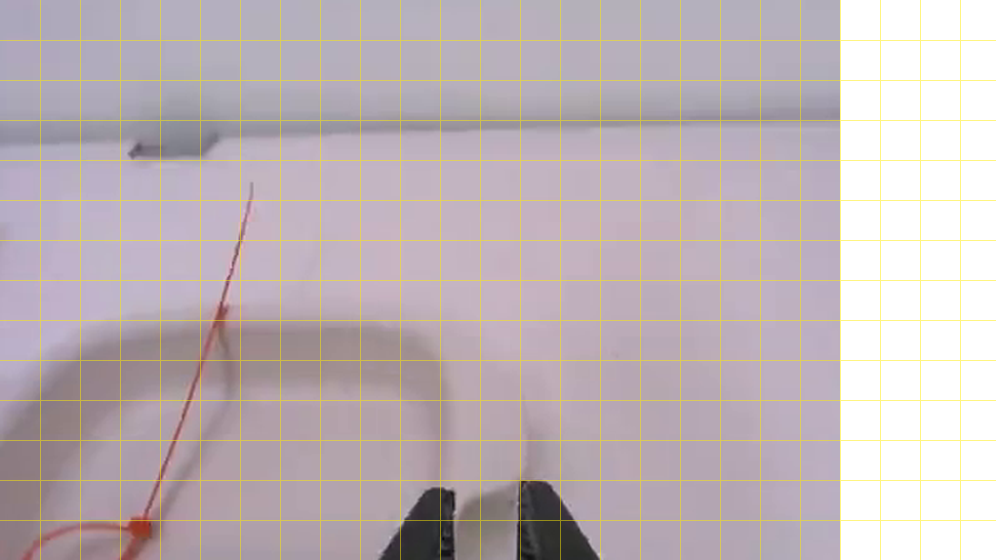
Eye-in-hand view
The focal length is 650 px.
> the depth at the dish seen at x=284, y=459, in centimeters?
~29.0 centimetres
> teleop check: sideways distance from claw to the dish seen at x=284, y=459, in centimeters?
left: 9.2 centimetres
